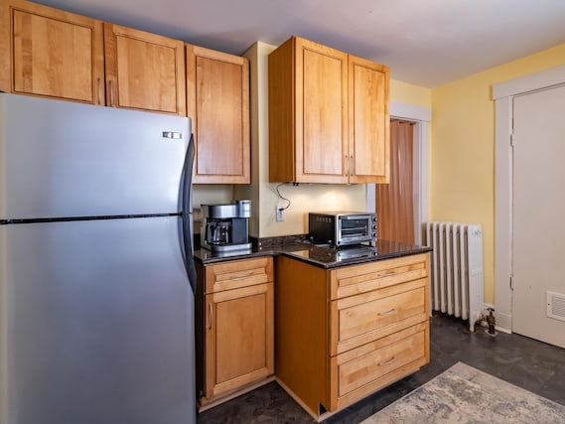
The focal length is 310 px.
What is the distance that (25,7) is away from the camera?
5.30 feet

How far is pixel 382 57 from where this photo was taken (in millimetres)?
2649

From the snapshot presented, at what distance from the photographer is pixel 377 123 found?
2575mm

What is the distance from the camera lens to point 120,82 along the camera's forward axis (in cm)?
188

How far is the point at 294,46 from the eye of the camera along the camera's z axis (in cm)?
209

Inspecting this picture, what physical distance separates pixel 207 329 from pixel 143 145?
1.10 m

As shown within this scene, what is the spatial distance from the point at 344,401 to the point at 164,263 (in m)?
1.27

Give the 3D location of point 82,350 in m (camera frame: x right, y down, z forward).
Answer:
(-0.81, 0.56, 1.23)

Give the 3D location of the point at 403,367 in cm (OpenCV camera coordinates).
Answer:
(78, 101, 208)

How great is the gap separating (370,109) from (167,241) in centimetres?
190

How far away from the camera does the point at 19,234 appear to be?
1.12 m

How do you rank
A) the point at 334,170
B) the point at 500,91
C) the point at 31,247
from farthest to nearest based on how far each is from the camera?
the point at 500,91 → the point at 334,170 → the point at 31,247

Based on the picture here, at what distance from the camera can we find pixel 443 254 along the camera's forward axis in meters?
3.15

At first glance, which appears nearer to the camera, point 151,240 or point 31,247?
point 31,247

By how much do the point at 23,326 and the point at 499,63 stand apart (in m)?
3.74

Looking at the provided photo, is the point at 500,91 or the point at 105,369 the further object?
the point at 500,91

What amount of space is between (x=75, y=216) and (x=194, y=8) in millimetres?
1432

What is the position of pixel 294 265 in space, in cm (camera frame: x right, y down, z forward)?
(7, 34, 198)

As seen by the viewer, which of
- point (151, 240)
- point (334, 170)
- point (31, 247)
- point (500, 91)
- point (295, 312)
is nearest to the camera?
point (31, 247)

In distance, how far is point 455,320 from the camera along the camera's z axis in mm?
3128

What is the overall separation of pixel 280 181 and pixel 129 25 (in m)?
1.42

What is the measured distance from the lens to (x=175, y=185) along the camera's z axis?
4.75ft

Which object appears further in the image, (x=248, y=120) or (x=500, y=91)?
(x=500, y=91)
